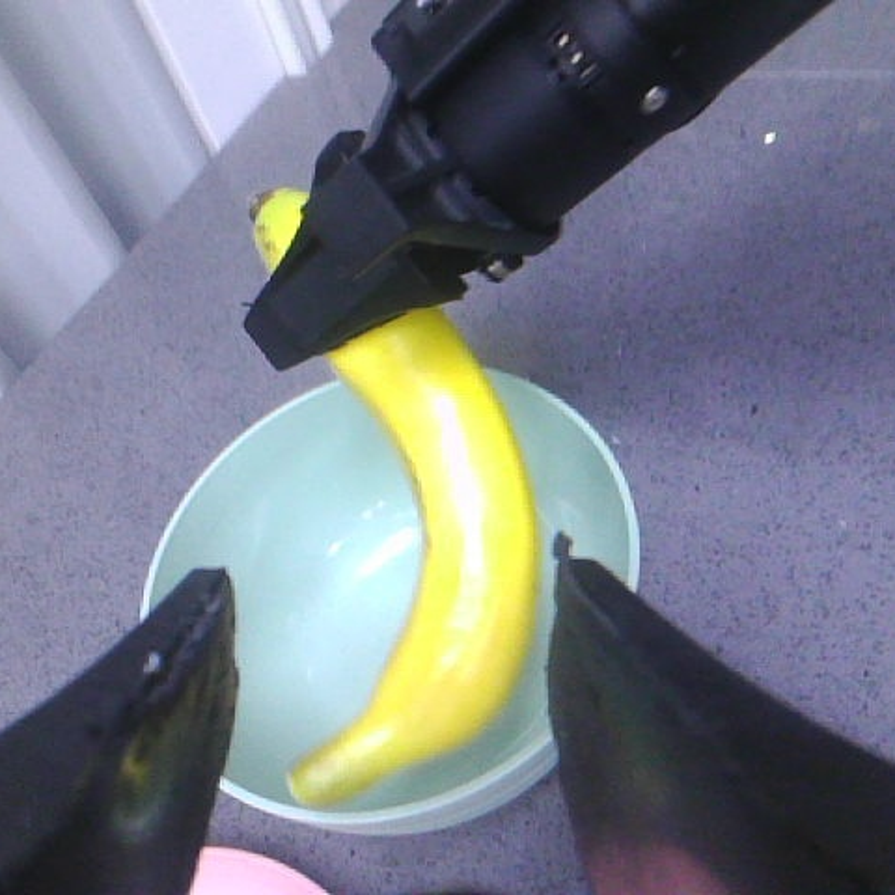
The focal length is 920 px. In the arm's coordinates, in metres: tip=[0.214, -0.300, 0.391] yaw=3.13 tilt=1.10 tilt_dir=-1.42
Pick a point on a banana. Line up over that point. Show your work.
Banana: at (454, 666)
Where the gripper would land: below the picture
Offset right in the picture ≈ -0.023 m
Offset up in the picture ≈ 0.085 m
Picture right, in the arm's axes = (cos(yaw), sin(yaw)) = (cos(3.13), sin(3.13)) = (-1.000, 0.012)
Picture up, in the arm's axes = (-sin(yaw), cos(yaw)) = (-0.012, -1.000)
Move = offset right · picture right + offset up · picture up = -0.023 · (-1.000, 0.012) + 0.085 · (-0.012, -1.000) = (0.022, -0.085) m
Goal = tip + move = (0.214, -0.300) + (0.022, -0.085) = (0.236, -0.385) m
Length of the move = √(0.022² + (-0.085)²) = 0.088 m
Lined up before moving (within 0.02 m)? 0.088 ≥ 0.02, so no
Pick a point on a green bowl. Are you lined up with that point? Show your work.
Green bowl: at (304, 511)
Where the gripper would land: below the picture
Offset right in the picture ≈ -0.100 m
Offset up in the picture ≈ 0.198 m
Picture right, in the arm's axes = (cos(yaw), sin(yaw)) = (cos(3.13), sin(3.13)) = (-1.000, 0.012)
Picture up, in the arm's axes = (-sin(yaw), cos(yaw)) = (-0.012, -1.000)
Move = offset right · picture right + offset up · picture up = -0.100 · (-1.000, 0.012) + 0.198 · (-0.012, -1.000) = (0.098, -0.199) m
Goal = tip + move = (0.214, -0.300) + (0.098, -0.199) = (0.312, -0.499) m
Length of the move = √(0.098² + (-0.199)²) = 0.222 m
Lined up (within 0.02 m)? 0.222 ≥ 0.02, so no
